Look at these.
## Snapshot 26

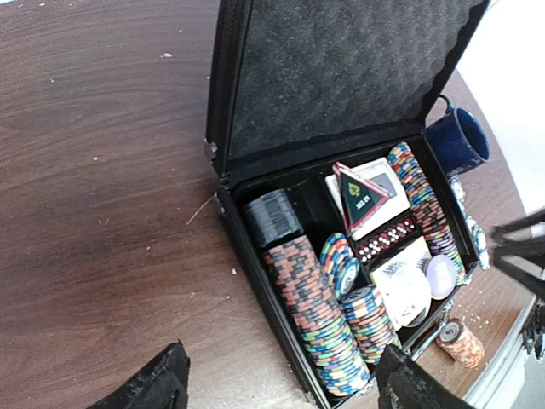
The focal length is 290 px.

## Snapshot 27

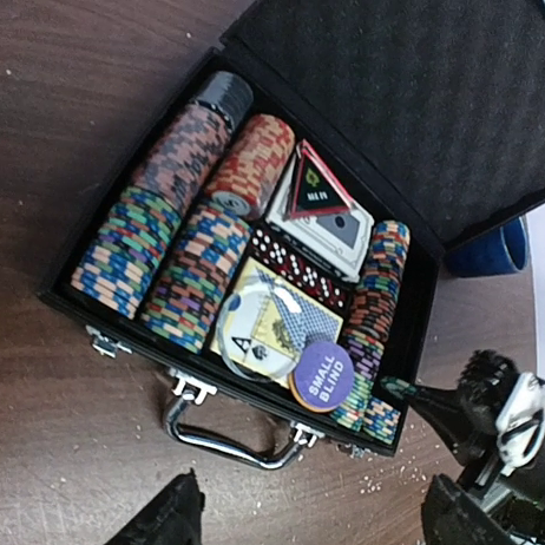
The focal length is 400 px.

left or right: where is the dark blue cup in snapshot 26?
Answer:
right
